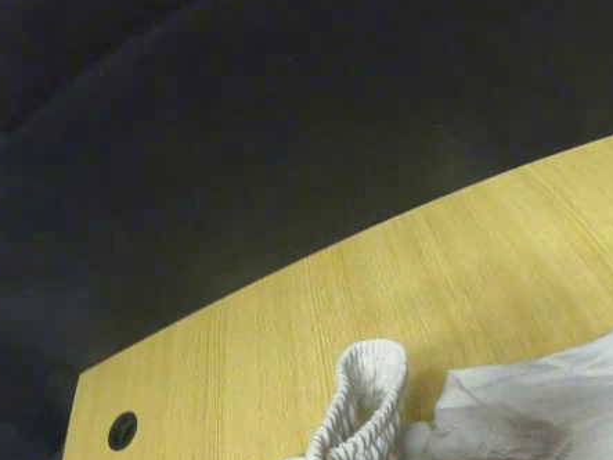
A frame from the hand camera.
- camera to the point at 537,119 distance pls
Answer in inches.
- 17 inches
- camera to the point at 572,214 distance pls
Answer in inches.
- 17 inches
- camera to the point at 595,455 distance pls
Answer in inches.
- 5 inches
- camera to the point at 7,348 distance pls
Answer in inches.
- 21 inches
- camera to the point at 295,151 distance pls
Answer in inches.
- 17 inches
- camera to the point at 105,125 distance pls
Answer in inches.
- 15 inches
